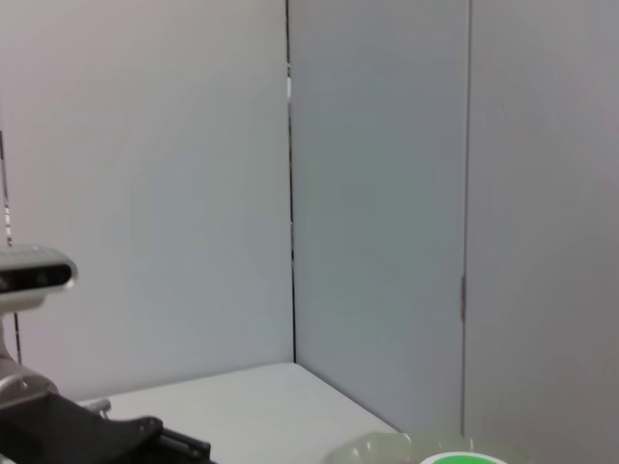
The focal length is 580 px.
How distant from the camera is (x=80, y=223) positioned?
80.7 cm

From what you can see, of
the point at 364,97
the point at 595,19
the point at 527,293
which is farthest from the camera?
the point at 364,97

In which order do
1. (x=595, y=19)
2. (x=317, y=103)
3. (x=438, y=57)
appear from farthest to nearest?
(x=317, y=103) → (x=438, y=57) → (x=595, y=19)

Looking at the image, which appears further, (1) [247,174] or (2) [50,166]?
(1) [247,174]

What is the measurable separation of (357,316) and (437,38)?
0.37m

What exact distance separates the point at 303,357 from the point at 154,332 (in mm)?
237

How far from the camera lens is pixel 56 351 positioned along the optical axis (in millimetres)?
813

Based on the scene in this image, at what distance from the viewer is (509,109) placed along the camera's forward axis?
1.748ft

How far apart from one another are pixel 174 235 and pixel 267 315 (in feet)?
0.66

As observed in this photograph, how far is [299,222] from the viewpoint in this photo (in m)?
0.92

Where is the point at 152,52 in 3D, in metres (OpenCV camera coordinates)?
(-0.228, -0.252, 0.821)

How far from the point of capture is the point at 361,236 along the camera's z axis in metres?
0.76

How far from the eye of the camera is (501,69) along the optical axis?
53.7cm

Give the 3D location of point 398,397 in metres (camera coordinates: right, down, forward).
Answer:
(0.101, 0.200, 0.714)

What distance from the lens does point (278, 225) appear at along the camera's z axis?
36.67 inches

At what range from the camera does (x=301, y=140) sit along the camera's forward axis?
89.3 centimetres

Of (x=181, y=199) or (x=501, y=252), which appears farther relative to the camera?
(x=181, y=199)

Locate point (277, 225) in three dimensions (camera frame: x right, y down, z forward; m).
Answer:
(-0.062, -0.012, 0.931)

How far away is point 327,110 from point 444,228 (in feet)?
0.93

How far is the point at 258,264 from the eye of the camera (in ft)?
3.04

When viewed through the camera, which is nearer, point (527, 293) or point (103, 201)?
point (527, 293)

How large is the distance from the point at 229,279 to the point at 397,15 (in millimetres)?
460

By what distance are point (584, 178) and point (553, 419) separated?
0.21m
